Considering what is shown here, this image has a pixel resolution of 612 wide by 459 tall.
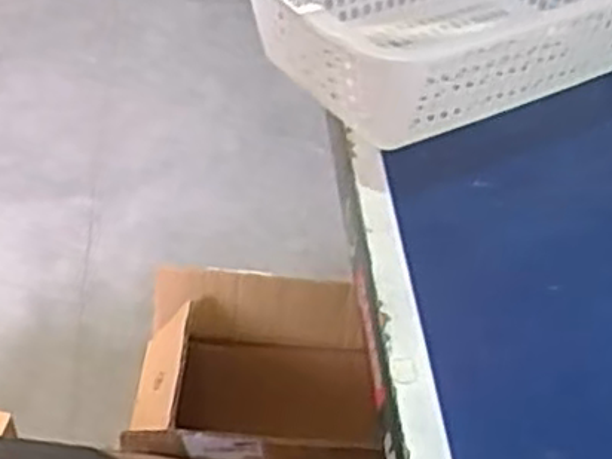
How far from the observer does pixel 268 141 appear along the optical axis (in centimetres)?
202.8

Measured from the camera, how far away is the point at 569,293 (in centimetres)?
50.2

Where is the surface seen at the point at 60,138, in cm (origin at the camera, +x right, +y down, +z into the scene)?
(-48.8, -18.0, 187.4)

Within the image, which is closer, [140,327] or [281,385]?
[281,385]

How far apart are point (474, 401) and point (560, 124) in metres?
0.245

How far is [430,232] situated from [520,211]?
5.6 centimetres

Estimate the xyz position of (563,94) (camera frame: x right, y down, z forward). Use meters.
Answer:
(0.170, -0.089, 0.637)

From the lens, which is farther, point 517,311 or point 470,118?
point 470,118

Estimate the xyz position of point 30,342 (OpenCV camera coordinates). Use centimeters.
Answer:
(-43.2, 17.7, 148.6)

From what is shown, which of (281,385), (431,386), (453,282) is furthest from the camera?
(281,385)

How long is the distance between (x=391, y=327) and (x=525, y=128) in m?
0.206

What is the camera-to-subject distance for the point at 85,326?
1.495 metres

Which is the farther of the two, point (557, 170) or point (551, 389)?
point (557, 170)

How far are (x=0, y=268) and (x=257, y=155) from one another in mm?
620

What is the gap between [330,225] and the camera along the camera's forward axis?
1656 mm

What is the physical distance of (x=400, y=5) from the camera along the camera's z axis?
28.40 inches

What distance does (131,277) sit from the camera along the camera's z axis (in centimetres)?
157.9

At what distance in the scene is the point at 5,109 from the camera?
192.5 centimetres

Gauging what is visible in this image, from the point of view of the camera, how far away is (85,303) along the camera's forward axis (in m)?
1.536

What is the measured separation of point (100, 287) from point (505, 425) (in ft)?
4.051

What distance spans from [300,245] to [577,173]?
1.127 m

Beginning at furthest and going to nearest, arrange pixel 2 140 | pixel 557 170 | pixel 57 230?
pixel 2 140, pixel 57 230, pixel 557 170

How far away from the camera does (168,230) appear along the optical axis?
1781 mm
